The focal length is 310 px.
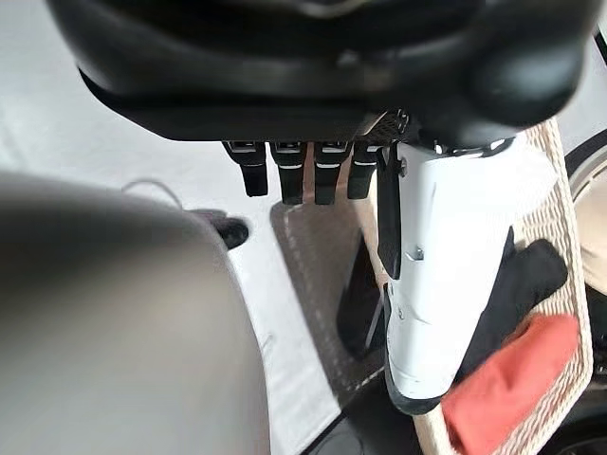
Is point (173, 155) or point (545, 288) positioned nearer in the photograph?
point (545, 288)

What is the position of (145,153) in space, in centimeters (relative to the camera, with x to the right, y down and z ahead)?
(-29.2, -12.2, 53.8)

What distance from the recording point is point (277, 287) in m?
0.62

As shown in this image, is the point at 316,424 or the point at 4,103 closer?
the point at 4,103

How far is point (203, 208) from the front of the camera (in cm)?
57.1

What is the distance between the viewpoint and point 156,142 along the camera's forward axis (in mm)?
545

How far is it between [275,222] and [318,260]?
0.12 meters

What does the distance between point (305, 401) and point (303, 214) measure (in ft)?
1.27

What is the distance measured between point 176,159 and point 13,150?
234 mm

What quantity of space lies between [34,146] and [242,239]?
1.170 feet

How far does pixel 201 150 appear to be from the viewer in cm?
57.0

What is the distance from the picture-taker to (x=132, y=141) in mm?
531

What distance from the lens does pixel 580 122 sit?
0.60 m

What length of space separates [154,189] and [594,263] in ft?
2.42

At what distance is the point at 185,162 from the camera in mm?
560

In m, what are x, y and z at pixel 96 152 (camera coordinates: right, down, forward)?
(-0.360, -0.118, 0.512)

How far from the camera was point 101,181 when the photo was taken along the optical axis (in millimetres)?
517

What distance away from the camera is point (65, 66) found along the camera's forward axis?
493 mm

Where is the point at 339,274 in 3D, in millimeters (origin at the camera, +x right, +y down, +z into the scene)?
(57, 112, 665)

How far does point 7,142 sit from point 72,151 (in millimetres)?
86
